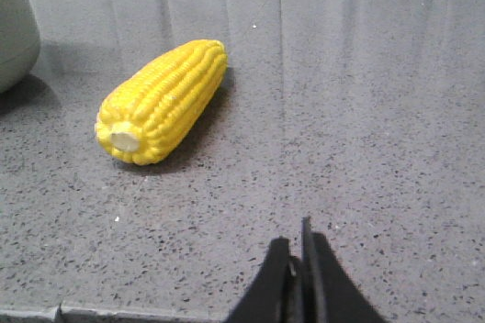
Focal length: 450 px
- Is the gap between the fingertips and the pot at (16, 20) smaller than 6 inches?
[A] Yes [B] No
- B
